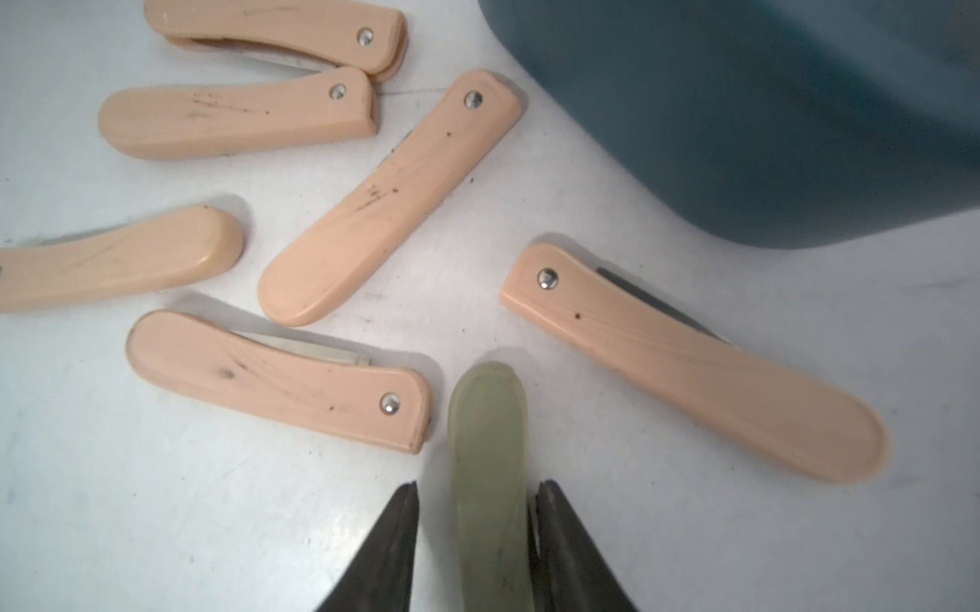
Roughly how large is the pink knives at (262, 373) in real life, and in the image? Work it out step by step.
Physical span ≈ 9.8 cm
Edges: (127, 340), (431, 416)
Span in pixels = √((431 − 127)² + (416 − 340)²) = 313 px
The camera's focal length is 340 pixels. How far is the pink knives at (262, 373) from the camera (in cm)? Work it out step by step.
Distance from the camera = focal length × physical span ÷ span in pixels = 340 × 9.8 ÷ 313 = 10.6 cm
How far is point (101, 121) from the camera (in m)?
0.121
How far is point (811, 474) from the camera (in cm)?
8.4
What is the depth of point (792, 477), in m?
0.091
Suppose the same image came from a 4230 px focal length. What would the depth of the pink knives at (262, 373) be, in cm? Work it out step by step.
Distance from the camera = focal length × physical span ÷ span in pixels = 4230 × 9.8 ÷ 313 = 132.4 cm
